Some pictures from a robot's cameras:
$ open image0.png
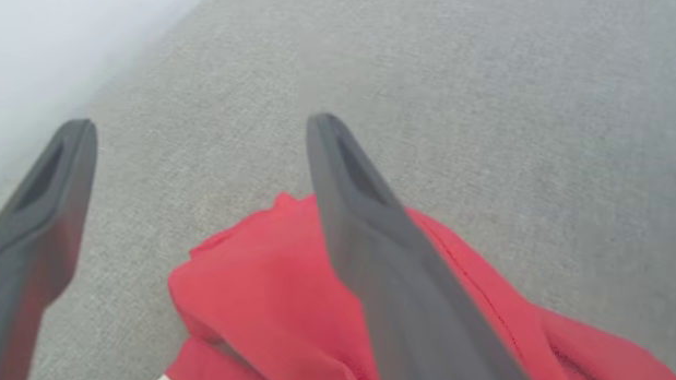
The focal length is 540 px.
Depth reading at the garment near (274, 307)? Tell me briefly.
The garment near (274, 307) sits 20.6 cm from the camera.
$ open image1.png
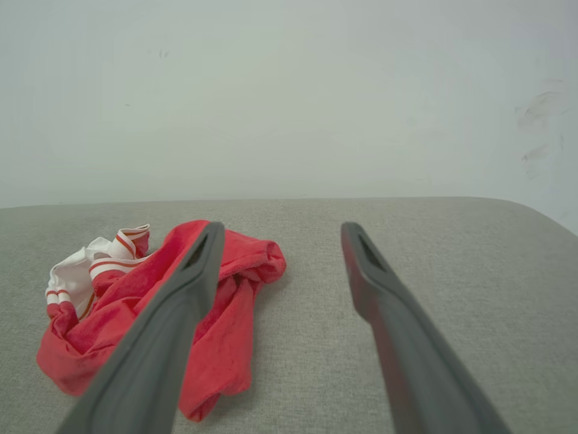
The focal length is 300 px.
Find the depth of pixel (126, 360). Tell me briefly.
Measured from the camera, pixel (126, 360) is 6.0 cm away.
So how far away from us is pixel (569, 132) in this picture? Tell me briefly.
The distance from the camera to pixel (569, 132) is 59.6 cm.
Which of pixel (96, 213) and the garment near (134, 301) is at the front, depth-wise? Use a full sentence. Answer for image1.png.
Out of pixel (96, 213) and the garment near (134, 301), closest to the camera is the garment near (134, 301).
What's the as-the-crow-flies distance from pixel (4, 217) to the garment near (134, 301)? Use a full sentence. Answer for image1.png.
The straight-line distance between pixel (4, 217) and the garment near (134, 301) is 51.7 cm.
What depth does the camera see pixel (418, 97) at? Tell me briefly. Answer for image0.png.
Along the camera's viewing axis, pixel (418, 97) is 38.8 cm out.
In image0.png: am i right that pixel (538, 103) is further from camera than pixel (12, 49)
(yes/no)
No.
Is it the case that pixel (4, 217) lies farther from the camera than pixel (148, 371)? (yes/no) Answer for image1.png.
Yes.
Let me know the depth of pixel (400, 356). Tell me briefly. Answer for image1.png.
The range from the camera to pixel (400, 356) is 6.4 cm.
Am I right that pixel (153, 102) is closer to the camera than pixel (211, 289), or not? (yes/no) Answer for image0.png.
No.
